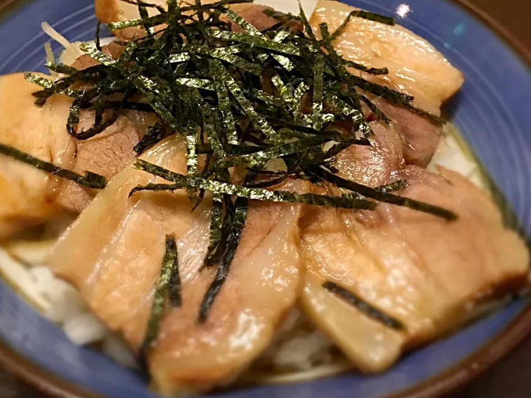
### Is the gap between the camera and the nori strip at (160,299) smaller than 110 mm?
[1] No
[2] Yes
[1]

### please estimate depth for the spot at (121,252)
[1] 241 mm
[2] 96 mm
[3] 383 mm
[4] 152 mm
[1]

### The seaweed topping at (237,107) closer than 100 mm to the lens?
[1] No
[2] Yes
[1]

